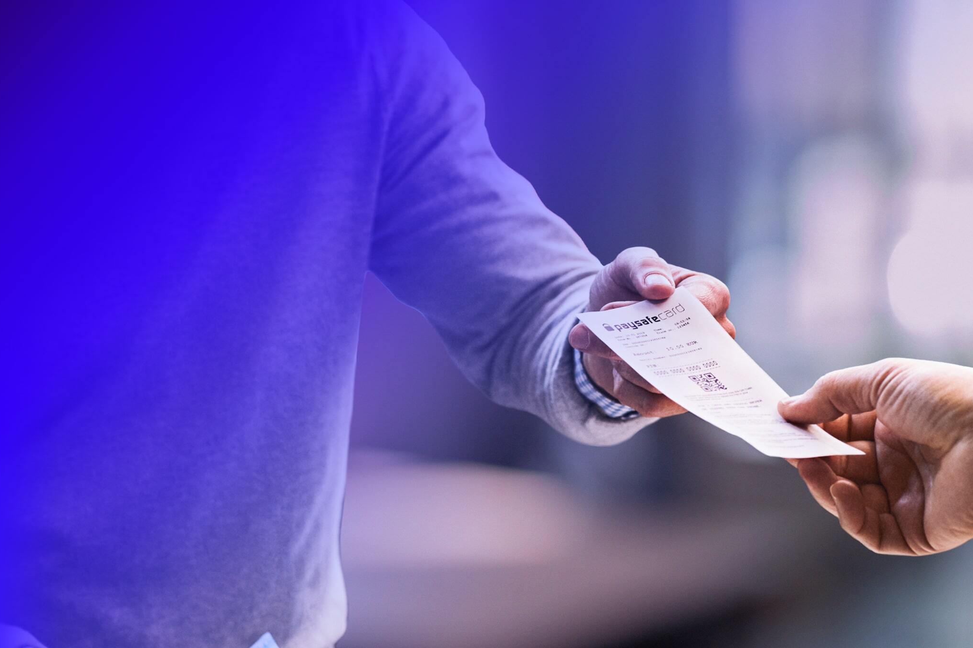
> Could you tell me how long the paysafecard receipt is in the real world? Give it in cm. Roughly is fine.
16cm
